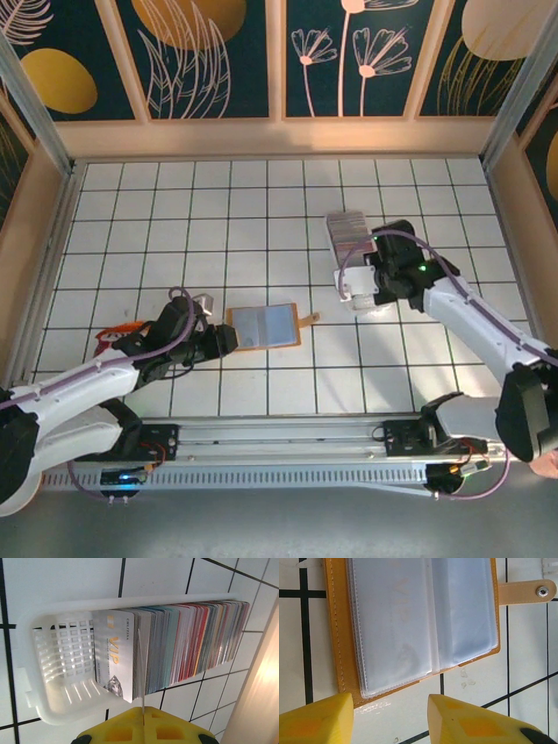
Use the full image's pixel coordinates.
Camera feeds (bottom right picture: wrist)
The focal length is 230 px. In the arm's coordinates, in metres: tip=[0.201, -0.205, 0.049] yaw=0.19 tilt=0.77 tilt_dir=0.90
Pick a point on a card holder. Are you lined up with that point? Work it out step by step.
Card holder: at (410, 604)
Where the gripper would land if lowered straight down: (350, 686)
Error right in the picture ~ 0.039 m
Error up in the picture ~ 0.046 m
Picture right, in the arm's axes = (cos(yaw), sin(yaw)) = (cos(0.19), sin(0.19)) = (0.982, 0.189)
Picture up, in the arm's axes = (-sin(yaw), cos(yaw)) = (-0.189, 0.982)
Move = error right * picture right + error up * picture up = 0.039 * (0.982, 0.189) + 0.046 * (-0.189, 0.982) = (0.030, 0.053) m
Goal = tip + move = (0.201, -0.205) + (0.030, 0.053) = (0.231, -0.152) m
Distance to move = sqrt(0.030**2 + 0.053**2) = 0.061 m
Lined up (within 0.02 m)? 0.061 >= 0.02, so no
